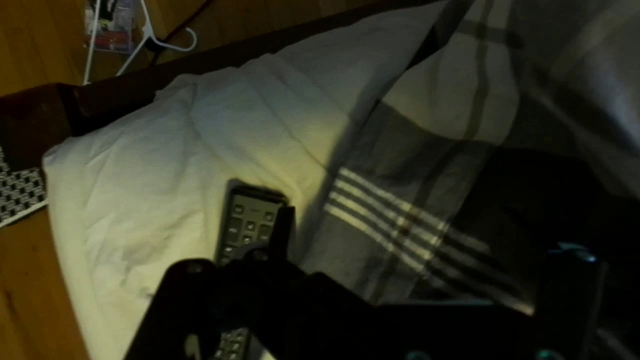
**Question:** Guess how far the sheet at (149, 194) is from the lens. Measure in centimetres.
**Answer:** 33.1 centimetres

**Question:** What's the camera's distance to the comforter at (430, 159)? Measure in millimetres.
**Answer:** 259 millimetres

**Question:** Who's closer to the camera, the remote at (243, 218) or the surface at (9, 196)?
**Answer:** the remote at (243, 218)

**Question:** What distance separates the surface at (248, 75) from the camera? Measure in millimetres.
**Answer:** 335 millimetres

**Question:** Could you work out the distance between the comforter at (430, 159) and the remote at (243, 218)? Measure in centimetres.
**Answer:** 16.0 centimetres

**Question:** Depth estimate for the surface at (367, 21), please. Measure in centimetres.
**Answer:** 36.5 centimetres

